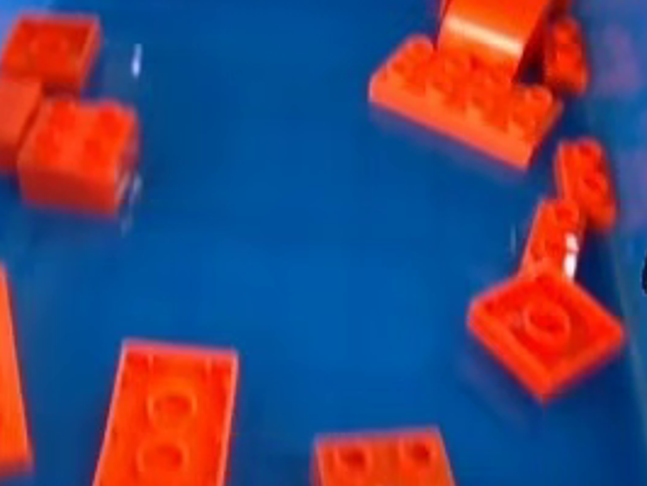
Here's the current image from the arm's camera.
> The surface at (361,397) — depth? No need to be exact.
26 cm or so.
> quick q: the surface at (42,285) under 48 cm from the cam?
yes
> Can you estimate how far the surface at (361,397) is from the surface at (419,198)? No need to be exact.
Straight line: 8 cm.
